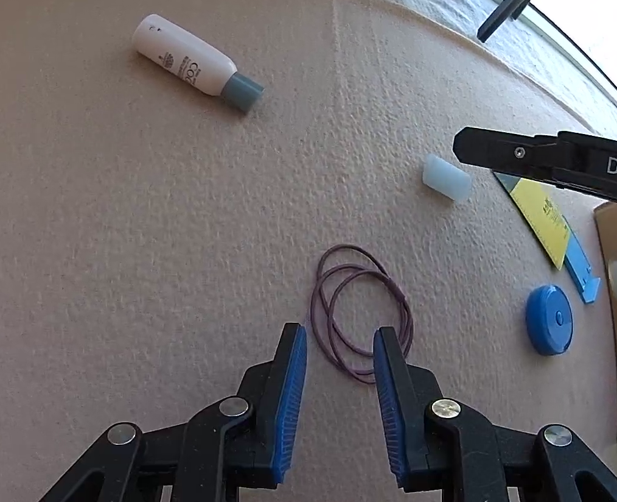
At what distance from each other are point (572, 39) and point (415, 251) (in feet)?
2.171

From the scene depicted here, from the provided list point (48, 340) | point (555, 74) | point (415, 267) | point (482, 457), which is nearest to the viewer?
point (482, 457)

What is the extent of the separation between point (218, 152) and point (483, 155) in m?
0.125

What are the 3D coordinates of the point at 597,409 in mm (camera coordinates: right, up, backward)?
(243, -141, -230)

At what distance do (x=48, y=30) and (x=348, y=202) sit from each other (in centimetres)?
19.1

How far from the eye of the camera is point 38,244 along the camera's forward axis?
11.7 cm

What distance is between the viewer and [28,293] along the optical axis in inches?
4.38

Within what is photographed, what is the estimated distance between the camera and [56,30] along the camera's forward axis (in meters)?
0.140

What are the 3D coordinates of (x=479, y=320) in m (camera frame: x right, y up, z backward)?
(0.097, -0.041, -0.196)

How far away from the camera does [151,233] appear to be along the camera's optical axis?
139 millimetres

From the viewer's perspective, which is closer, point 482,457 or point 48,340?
point 482,457

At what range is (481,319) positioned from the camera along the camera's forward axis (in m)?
0.197

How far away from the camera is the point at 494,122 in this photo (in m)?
0.270

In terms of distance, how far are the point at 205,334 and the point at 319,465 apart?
0.231 feet

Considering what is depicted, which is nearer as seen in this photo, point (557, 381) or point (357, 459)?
point (357, 459)

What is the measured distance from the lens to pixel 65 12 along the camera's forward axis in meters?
0.144

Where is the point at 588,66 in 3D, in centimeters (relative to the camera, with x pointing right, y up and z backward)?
(54.9, 36.5, -52.0)

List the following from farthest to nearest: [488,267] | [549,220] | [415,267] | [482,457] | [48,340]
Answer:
[549,220] > [488,267] > [415,267] > [48,340] > [482,457]

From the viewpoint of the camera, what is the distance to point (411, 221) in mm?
196

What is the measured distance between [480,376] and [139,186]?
0.195 m

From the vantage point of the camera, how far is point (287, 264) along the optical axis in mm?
159

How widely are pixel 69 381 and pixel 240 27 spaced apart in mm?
199

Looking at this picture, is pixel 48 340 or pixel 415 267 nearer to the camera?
pixel 48 340
